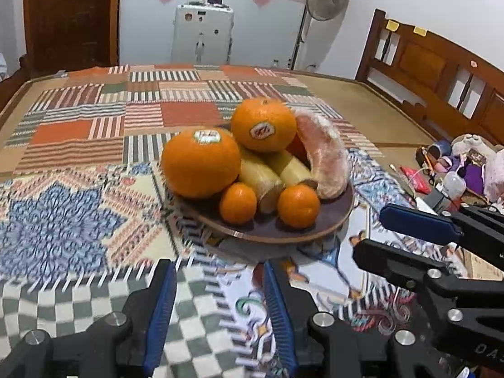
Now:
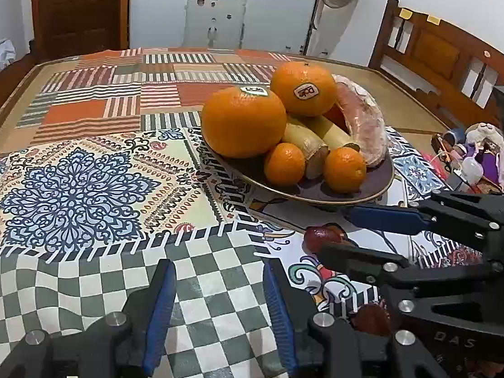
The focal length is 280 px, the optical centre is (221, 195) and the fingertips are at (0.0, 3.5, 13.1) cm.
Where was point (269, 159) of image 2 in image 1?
[223, 199]
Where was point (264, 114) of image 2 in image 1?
[214, 160]
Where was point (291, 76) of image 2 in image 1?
[248, 115]
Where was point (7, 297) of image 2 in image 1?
out of view
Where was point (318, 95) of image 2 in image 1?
[273, 134]
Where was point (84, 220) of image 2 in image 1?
[60, 253]
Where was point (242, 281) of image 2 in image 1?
[192, 313]
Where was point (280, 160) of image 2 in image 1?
[231, 201]
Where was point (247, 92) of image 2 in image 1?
[198, 139]
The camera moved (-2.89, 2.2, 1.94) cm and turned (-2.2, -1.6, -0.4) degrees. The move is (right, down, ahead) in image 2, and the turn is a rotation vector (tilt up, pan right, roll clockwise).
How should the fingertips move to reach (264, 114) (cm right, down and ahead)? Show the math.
In image 1: (214, 160)
Lens distortion: small
Without the rotation = (214, 160) rotated by (2.2, 1.6, 0.4) degrees = (222, 149)
Shift in x = 222 − 264 = -42 px
Pixels from centre = 222 − 221 = 1 px
Depth = (focal length × move right − pixels from centre × move ahead) ÷ shift = (280 × (-2.89) − 1 × 1.94) ÷ (-42) = (-809.2 − 1.94) ÷ (-42) = -811.14 ÷ (-42) = 19.3 cm
Right of the camera ≈ 3.1 cm
Down from the camera ≈ -5.9 cm
Offset = (right, down, depth) − fingertips = (3.1, -5.9, 19.3) − (0.0, 3.5, 13.1) = (3.1, -9.4, 6.2) cm
Between the fingers? no
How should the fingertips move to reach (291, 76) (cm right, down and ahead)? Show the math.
In image 1: (248, 115)
Lens distortion: too large to triangulate
Depth ≈ 22.1 cm
Right of the camera ≈ 6.0 cm
Down from the camera ≈ -10.3 cm
Offset = (right, down, depth) − fingertips = (6.0, -10.3, 22.1) − (0.0, 3.5, 13.1) = (6.0, -13.8, 9.0) cm
Between the fingers? no
